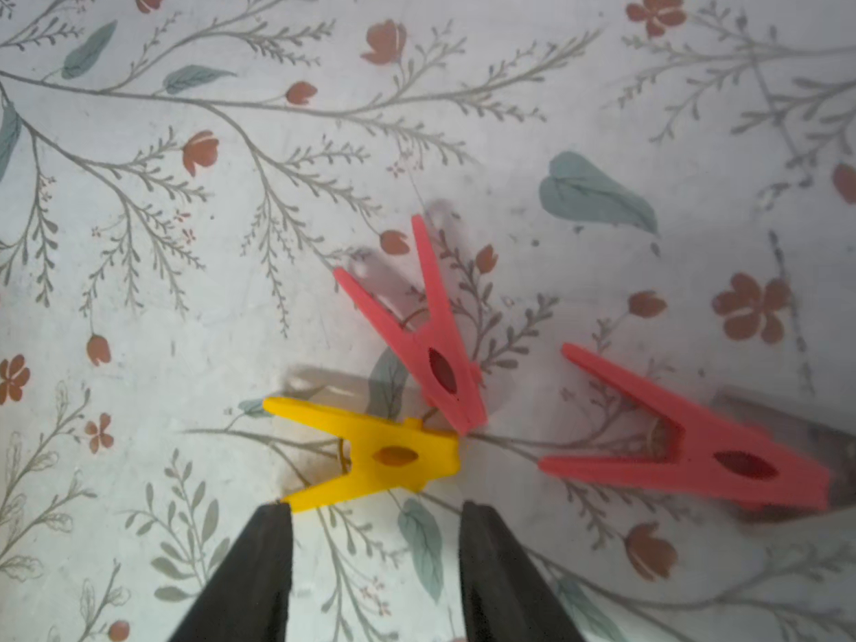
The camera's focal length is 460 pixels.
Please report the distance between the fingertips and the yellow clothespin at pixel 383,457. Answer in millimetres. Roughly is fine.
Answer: 26 millimeters
